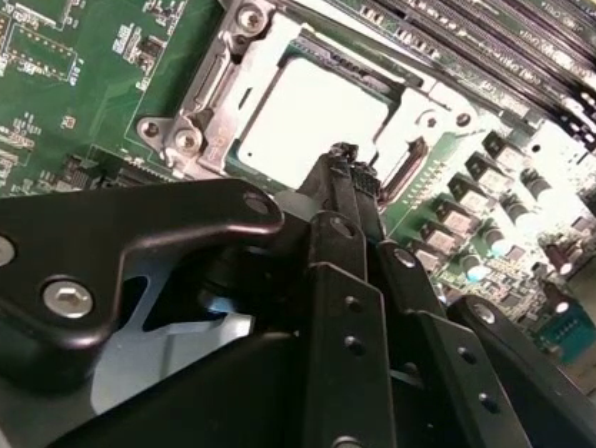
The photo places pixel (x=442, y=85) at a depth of 19 cm.
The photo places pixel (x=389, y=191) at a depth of 21 cm.
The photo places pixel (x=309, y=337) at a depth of 8 cm.
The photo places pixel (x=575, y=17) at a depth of 18 cm.
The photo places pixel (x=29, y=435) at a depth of 6 cm.
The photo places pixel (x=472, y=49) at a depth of 18 cm.
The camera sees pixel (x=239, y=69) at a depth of 18 cm.
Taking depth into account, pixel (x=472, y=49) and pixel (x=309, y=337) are 14 cm apart.
